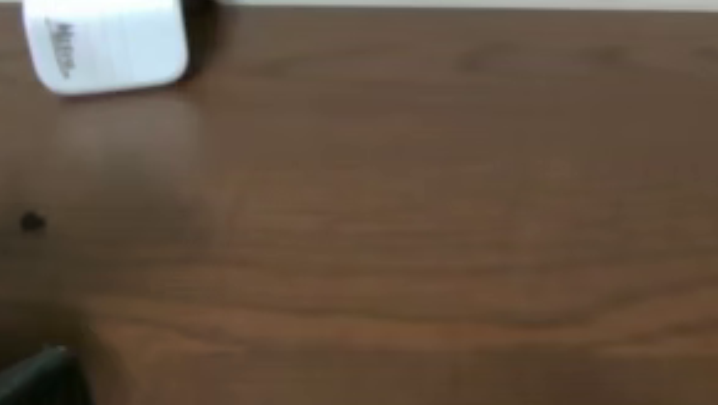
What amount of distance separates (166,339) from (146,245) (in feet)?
0.213

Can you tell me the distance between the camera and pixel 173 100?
506mm

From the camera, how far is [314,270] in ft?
1.210

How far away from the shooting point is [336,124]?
0.470 meters

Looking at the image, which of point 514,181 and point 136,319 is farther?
point 514,181

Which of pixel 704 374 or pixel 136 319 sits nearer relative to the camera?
pixel 704 374

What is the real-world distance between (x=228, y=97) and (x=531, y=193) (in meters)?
0.205

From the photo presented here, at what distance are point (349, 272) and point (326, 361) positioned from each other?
0.169ft

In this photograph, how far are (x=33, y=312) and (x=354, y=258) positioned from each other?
0.135m

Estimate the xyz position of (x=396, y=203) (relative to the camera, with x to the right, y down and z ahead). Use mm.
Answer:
(20, 0, 403)

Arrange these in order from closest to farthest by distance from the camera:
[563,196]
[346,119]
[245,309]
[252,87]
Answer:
1. [245,309]
2. [563,196]
3. [346,119]
4. [252,87]

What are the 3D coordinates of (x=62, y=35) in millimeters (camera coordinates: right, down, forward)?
(-168, -97, 485)

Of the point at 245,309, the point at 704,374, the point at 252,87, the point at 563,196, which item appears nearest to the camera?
the point at 704,374

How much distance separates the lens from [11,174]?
0.452m

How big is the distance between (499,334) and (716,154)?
0.596ft

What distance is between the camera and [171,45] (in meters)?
0.497

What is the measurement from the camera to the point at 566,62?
0.512m

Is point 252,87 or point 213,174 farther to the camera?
point 252,87

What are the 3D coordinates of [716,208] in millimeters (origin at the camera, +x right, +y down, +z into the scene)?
(177, 4, 377)

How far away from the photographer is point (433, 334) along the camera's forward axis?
1.080 feet

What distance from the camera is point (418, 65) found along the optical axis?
0.522m

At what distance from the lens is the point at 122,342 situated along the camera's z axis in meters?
0.344

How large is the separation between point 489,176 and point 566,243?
66mm
